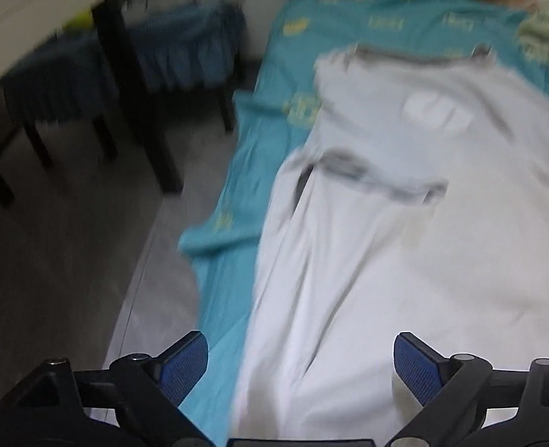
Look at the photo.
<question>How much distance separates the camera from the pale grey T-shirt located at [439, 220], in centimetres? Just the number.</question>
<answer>33.1</answer>
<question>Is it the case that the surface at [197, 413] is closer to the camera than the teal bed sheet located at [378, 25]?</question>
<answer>Yes.</answer>
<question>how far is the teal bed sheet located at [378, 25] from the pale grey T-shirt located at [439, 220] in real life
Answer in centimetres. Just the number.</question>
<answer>51.2</answer>
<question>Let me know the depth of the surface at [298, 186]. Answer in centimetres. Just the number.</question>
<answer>37.9</answer>
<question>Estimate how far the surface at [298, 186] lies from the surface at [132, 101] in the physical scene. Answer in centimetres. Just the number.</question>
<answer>61.9</answer>
